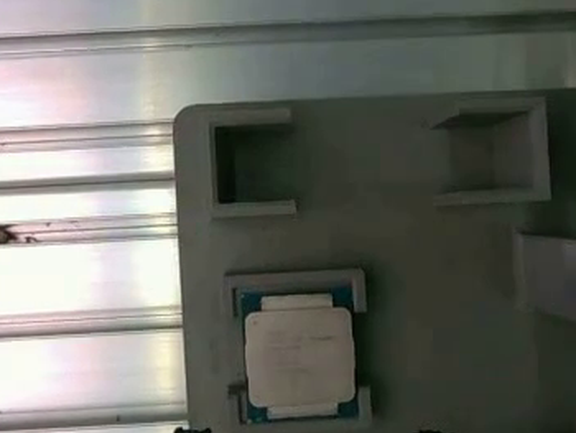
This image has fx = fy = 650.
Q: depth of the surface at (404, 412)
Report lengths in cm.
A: 28 cm
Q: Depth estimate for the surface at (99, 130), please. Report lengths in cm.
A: 28 cm
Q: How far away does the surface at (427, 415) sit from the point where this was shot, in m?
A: 0.28 m
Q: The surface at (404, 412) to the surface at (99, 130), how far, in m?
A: 0.18 m
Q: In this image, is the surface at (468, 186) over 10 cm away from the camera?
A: yes
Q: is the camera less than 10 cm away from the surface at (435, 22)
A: no
